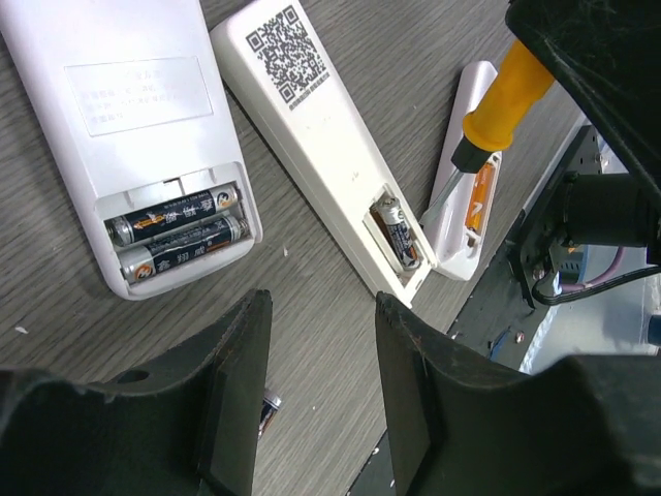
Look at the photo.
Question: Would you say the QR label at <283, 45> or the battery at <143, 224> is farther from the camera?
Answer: The QR label

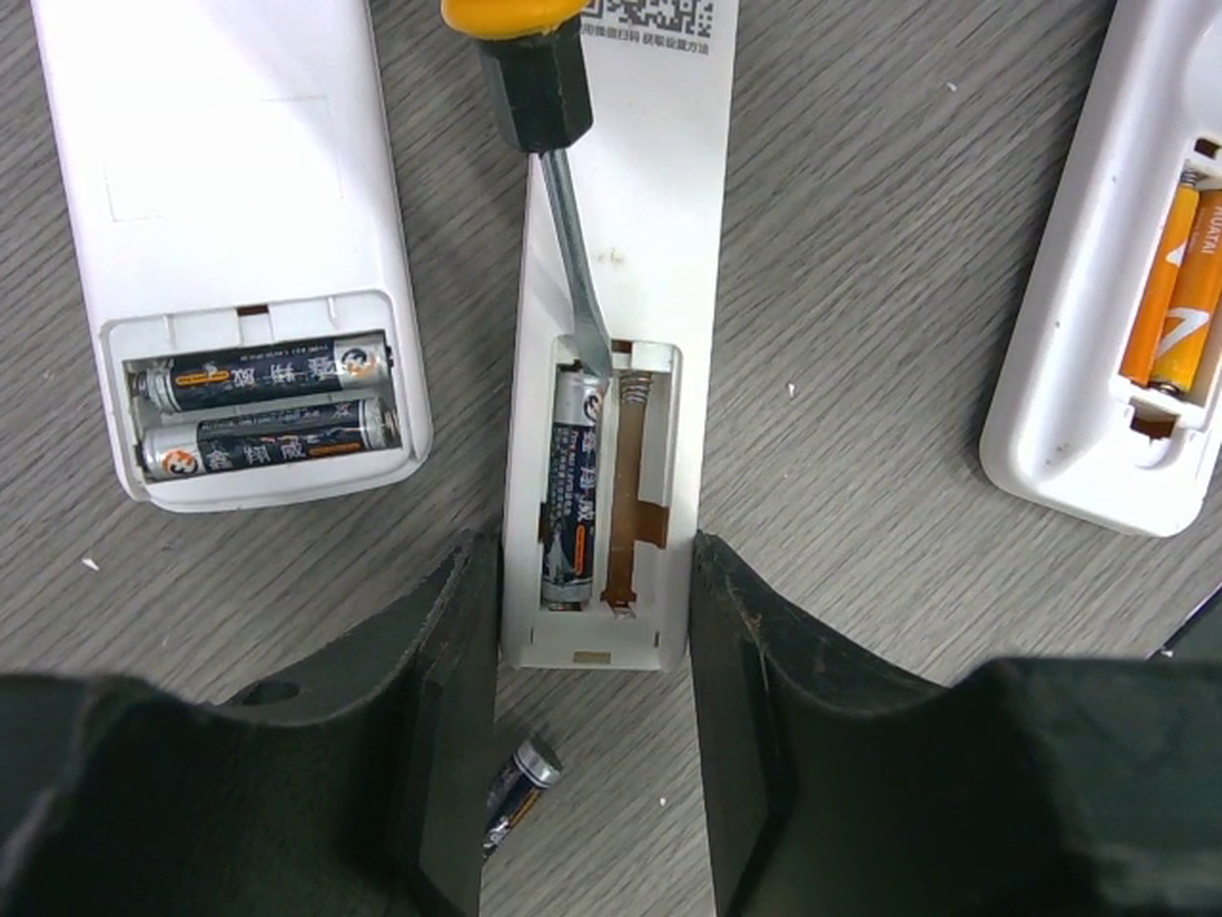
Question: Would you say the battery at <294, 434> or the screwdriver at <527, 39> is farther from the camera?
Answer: The battery

